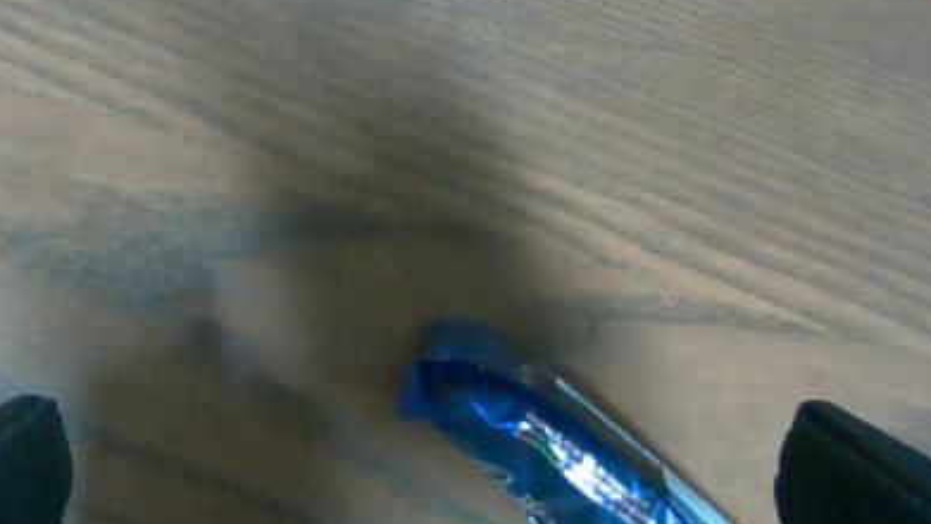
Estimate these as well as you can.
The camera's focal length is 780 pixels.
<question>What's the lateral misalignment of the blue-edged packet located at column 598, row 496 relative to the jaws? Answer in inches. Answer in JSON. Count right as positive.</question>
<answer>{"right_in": 1.6}</answer>
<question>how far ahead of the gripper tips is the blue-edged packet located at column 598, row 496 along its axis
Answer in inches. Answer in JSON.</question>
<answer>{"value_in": 2.0}</answer>
